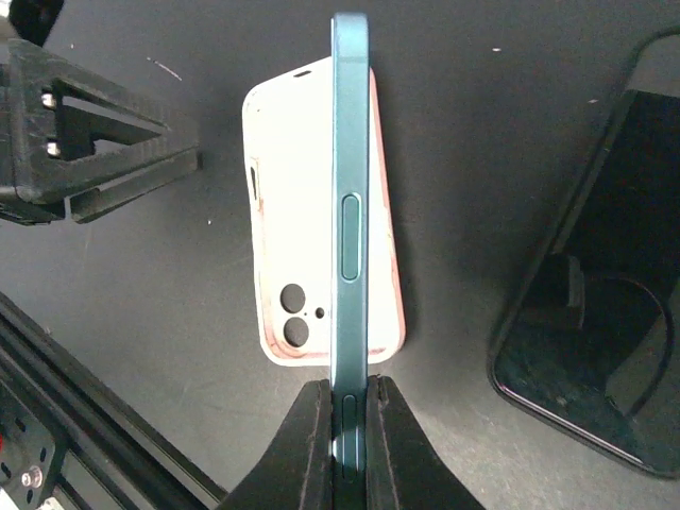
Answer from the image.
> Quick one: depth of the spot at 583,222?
15.4 centimetres
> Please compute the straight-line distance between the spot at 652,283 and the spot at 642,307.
0.9 centimetres
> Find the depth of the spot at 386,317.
19.2 centimetres
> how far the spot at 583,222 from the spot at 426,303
7.2 centimetres
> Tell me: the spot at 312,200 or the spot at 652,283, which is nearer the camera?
the spot at 652,283
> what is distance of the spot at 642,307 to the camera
14.5 centimetres
